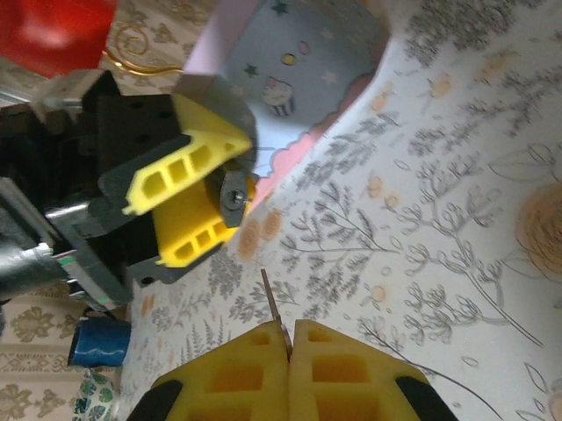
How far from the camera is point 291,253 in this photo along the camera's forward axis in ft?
0.91

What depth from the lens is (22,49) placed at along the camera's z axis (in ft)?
0.80

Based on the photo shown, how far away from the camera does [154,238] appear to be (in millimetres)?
165

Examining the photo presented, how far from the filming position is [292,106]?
0.565ft

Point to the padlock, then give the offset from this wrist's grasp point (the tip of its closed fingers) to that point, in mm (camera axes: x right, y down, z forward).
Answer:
[234,195], offset (-24, -43, 68)

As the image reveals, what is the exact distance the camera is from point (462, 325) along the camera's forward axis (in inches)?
6.05

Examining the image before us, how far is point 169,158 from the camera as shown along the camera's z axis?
0.14 meters

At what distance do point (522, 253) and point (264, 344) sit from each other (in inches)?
4.81

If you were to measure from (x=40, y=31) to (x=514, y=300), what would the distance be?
325 millimetres

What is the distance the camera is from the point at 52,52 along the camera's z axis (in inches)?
9.69

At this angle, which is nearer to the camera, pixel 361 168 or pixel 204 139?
pixel 204 139

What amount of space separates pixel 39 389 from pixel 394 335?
76.6 centimetres

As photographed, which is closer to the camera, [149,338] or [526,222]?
[526,222]

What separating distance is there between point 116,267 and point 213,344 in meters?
0.22

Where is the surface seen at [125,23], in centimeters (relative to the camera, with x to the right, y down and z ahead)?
(-27.5, -32.5, 58.9)

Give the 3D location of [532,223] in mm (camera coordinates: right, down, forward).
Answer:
(104, 5, 141)

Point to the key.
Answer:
(270, 298)

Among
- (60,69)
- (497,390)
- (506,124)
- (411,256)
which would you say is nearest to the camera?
(497,390)

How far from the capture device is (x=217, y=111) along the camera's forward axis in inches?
6.79
